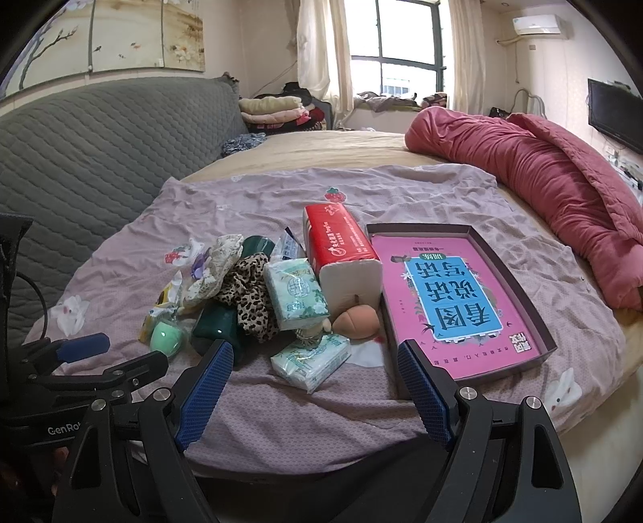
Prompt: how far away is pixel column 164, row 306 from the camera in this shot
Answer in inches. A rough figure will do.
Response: about 11 in

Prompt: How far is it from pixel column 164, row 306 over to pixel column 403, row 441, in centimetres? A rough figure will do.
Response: about 33 cm

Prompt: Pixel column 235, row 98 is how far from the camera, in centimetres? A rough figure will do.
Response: about 143 cm

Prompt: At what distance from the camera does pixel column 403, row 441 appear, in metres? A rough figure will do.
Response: about 0.20 m

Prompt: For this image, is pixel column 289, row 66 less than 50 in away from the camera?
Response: no

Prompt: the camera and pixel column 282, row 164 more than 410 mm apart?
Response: yes

